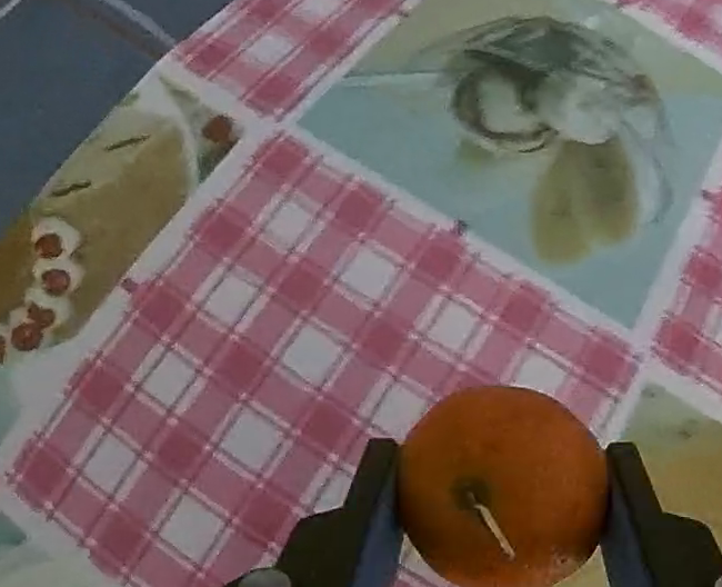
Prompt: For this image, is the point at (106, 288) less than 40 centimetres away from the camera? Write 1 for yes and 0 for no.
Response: 1

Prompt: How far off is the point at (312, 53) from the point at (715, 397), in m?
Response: approx. 0.160 metres

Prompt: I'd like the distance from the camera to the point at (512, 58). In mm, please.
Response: approx. 211 millimetres

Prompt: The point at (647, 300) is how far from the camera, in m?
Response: approx. 0.181 metres

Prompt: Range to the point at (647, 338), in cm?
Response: approx. 17.6 centimetres

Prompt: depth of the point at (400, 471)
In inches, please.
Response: approx. 4.4 inches

